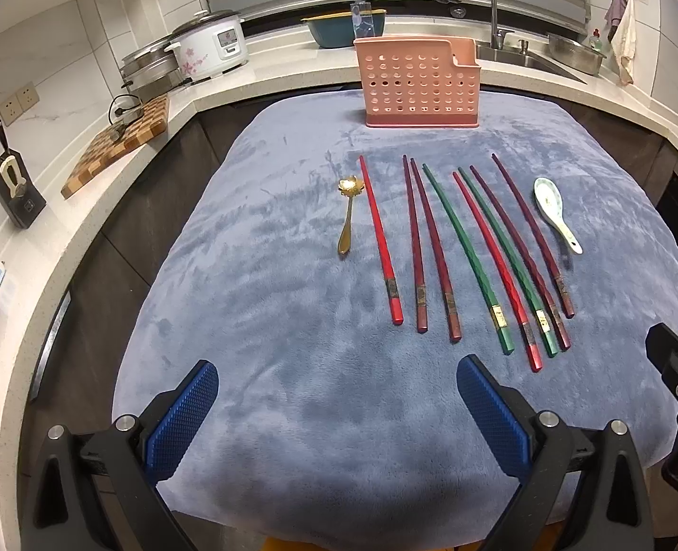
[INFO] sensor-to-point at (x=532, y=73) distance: 481 millimeters
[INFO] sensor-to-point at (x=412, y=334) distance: 208 millimeters
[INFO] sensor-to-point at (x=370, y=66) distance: 340 millimeters
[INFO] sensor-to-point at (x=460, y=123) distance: 386 millimeters
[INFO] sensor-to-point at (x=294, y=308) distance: 235 millimeters
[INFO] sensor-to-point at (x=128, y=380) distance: 210 millimeters
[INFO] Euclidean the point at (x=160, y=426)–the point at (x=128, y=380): 213 millimeters
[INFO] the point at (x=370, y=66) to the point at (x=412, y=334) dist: 368 millimeters
